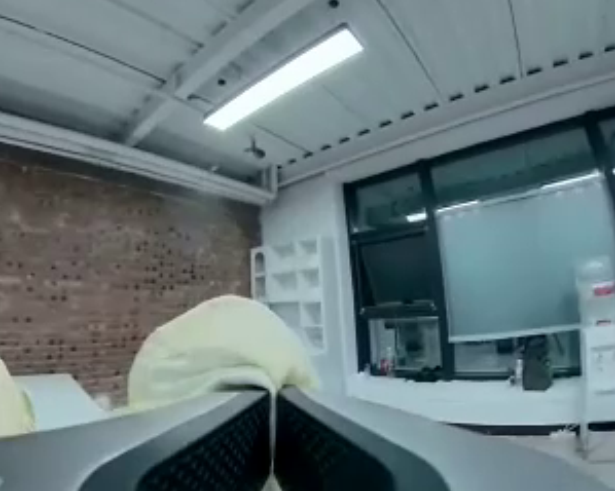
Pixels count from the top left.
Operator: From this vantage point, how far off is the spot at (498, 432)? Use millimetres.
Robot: 2058 millimetres
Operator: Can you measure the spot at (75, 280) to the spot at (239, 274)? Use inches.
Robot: 69.5 inches
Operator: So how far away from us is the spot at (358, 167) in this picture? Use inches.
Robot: 126.3 inches
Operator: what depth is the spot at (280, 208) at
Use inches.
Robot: 146.6 inches
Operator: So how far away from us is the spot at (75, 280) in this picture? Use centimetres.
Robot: 206.4 centimetres
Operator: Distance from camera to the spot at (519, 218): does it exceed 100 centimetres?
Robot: yes
